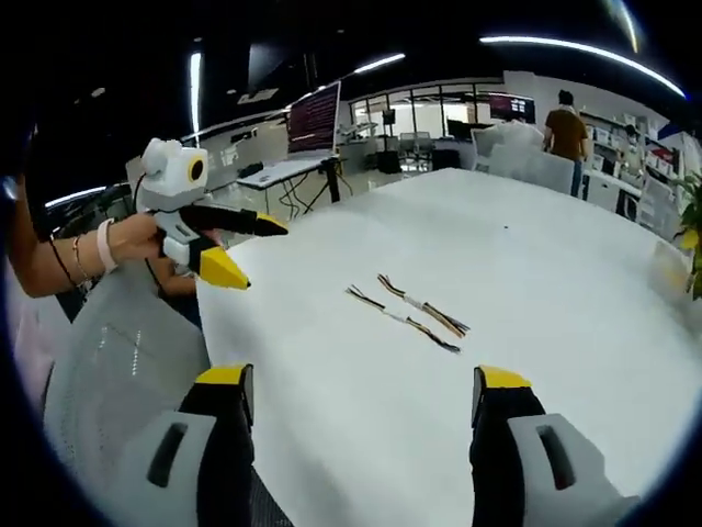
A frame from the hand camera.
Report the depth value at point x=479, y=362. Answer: 20 cm.
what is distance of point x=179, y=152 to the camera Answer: 17 cm.
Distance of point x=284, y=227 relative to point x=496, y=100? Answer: 318 cm.
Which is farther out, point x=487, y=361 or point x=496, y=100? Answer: Point x=496, y=100.
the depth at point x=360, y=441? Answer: 16 cm.
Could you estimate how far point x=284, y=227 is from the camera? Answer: 27 cm.
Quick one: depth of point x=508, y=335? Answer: 22 cm.
